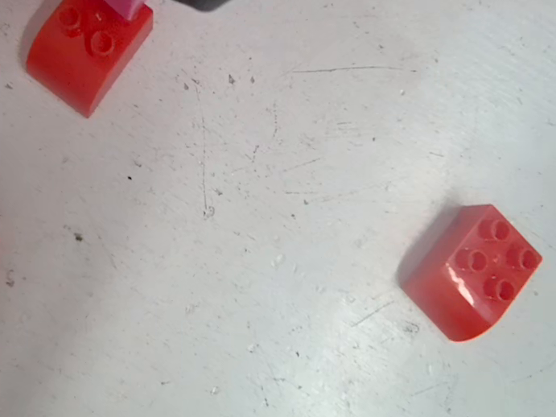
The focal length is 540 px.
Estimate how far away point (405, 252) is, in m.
0.240
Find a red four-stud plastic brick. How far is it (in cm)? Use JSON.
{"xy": [468, 279], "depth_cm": 22.3}
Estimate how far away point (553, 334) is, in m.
0.245
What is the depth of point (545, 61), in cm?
26.2
